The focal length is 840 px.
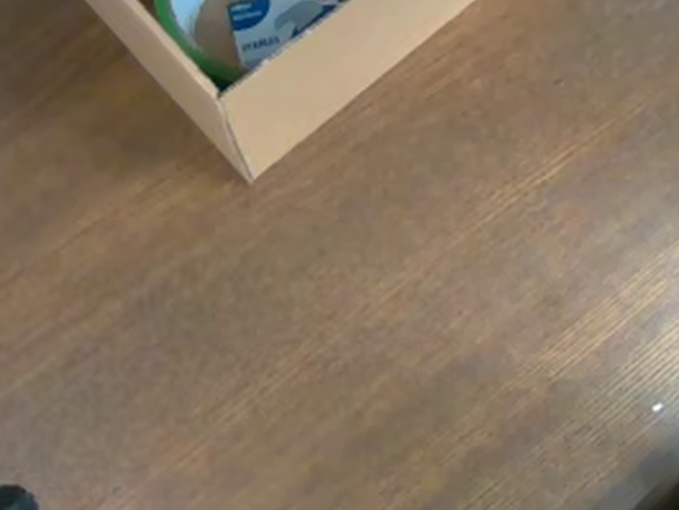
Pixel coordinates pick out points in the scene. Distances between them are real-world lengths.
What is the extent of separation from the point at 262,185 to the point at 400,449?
0.441 feet

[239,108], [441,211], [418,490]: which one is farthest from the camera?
[441,211]

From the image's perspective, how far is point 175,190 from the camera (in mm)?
391

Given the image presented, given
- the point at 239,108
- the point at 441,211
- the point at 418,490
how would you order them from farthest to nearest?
the point at 441,211
the point at 418,490
the point at 239,108

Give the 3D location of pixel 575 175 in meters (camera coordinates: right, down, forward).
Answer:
(0.114, -0.038, 0.388)

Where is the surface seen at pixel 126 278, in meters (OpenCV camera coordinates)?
(-0.091, 0.010, 0.384)

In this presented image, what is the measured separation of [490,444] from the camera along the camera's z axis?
0.365 m

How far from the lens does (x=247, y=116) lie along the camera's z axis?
31.2 cm

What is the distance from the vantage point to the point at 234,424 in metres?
0.370

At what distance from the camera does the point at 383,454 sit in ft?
1.200

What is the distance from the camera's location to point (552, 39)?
40.2cm

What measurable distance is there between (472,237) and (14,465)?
0.715ft

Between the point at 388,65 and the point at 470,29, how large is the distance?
48mm

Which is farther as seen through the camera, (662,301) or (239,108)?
(662,301)

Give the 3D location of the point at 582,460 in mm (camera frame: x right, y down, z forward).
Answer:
(109, 92, 362)

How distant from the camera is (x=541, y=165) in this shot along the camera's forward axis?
38.9 cm

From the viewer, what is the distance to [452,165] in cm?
39.0

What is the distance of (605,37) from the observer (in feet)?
1.317

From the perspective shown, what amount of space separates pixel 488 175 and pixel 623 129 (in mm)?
72

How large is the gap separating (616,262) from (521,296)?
0.049 metres

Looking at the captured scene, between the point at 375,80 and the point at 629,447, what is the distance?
0.206 m

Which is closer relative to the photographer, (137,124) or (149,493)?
(149,493)

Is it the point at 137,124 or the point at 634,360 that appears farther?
the point at 137,124
